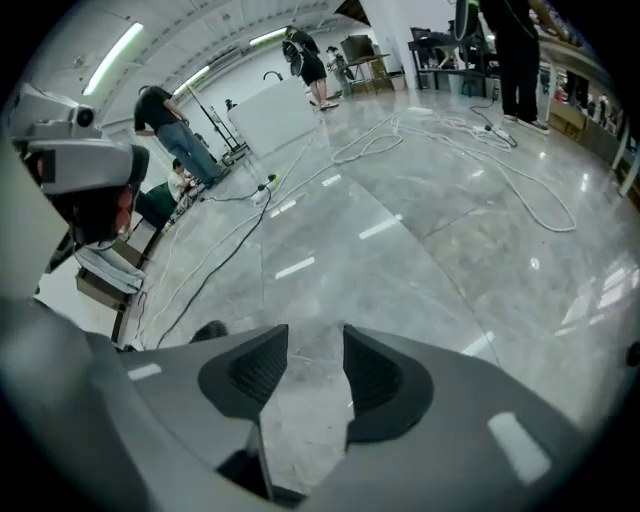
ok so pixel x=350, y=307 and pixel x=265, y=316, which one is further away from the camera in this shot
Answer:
Pixel x=265, y=316
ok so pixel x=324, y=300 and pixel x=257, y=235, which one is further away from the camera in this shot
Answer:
Pixel x=257, y=235
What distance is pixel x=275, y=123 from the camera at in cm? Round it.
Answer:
121 cm
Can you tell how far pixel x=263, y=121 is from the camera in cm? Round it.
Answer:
116 cm
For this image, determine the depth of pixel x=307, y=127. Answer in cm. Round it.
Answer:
131 cm
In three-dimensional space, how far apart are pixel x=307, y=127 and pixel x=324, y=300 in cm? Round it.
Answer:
173 cm
